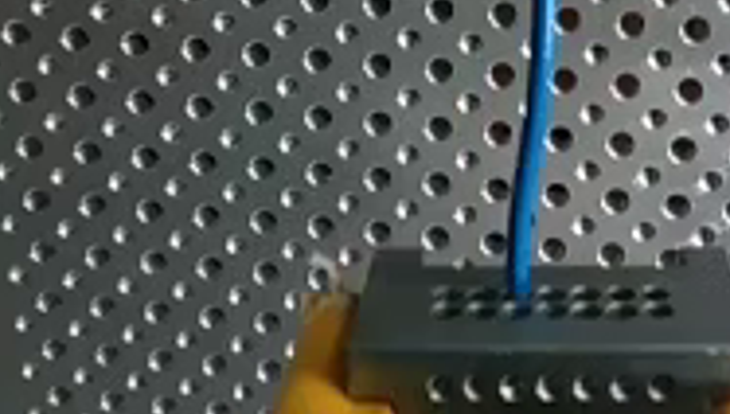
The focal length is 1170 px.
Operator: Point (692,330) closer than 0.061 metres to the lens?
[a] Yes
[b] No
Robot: [b]
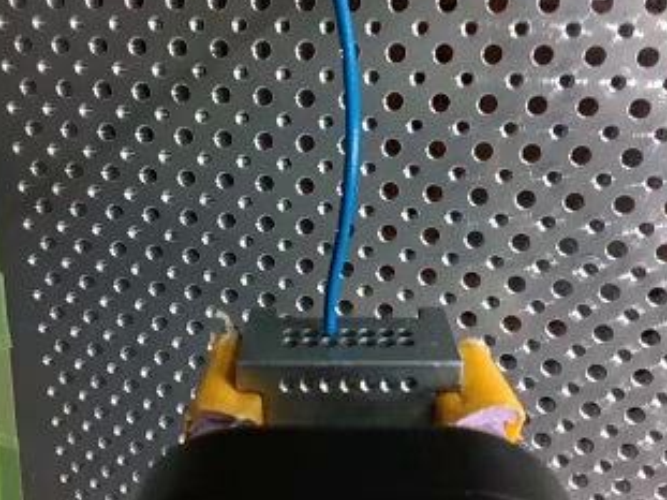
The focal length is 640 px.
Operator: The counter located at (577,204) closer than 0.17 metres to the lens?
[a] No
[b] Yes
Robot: [a]
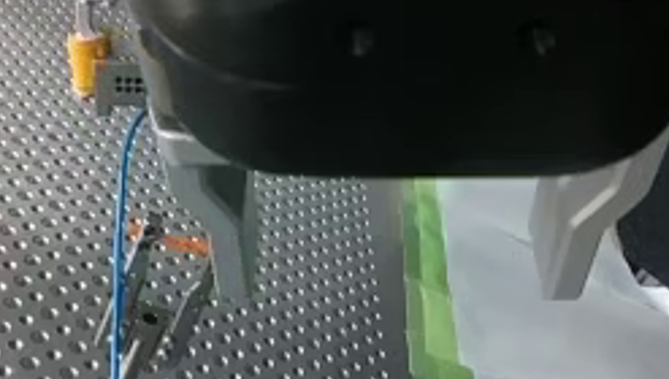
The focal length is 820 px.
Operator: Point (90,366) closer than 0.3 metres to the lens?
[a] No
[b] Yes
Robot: [a]
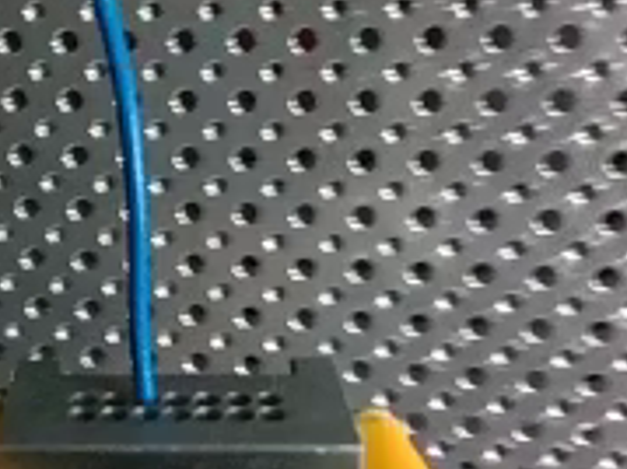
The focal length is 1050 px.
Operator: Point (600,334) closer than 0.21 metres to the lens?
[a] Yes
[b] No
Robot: [b]
